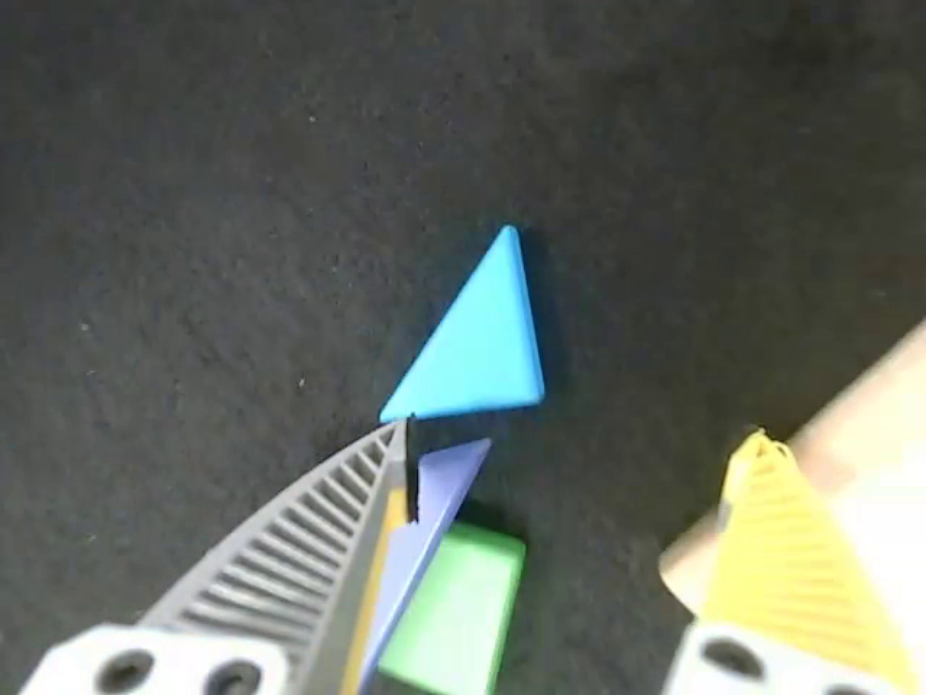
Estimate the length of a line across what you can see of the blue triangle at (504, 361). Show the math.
Physical span ≈ 2.3 cm
Edge pixels: (441, 320), (544, 388)
Apparent span = √((544 - 441)² + (388 - 320)²) = 123 px
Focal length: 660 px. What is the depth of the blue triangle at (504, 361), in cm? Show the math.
Distance from the camera = focal length × physical span / apparent span = 660 × 2.3 / 123 = 12.3 cm
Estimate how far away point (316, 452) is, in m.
0.14
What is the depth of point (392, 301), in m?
0.14
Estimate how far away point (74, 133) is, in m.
0.15
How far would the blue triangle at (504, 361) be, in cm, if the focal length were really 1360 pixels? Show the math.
Distance from the camera = focal length × physical span / apparent span = 1360 × 2.3 / 123 = 25.4 cm
